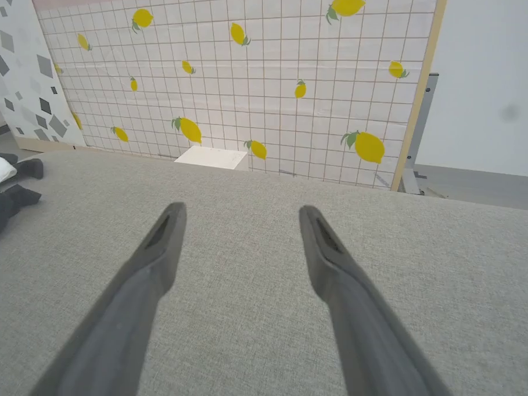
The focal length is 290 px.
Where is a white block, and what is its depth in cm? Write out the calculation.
Position in the image: (207, 156)
Edges: (183, 153), (248, 161)
Apparent size = √((248 - 183)² + (161 - 153)²) = 65 px
Actual size ≈ 23.5 cm
Depth = focal length × actual size / apparent size = 290 × 23.5 / 65 = 104.8 cm
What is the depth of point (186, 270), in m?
0.265
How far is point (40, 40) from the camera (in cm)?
107.5
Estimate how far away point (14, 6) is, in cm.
103.1
